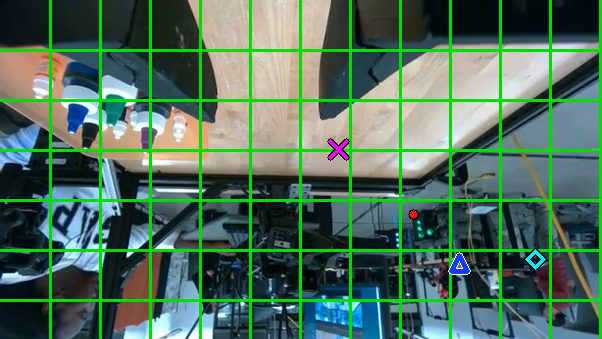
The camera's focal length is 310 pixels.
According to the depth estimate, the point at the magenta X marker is 0.59 meters from the camera.
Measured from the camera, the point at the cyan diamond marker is 3.41 meters away.
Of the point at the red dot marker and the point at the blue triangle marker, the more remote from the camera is the point at the red dot marker.
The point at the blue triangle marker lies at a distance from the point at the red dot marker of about 0.99 meters.
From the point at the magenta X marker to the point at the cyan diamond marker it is 3.99 meters.
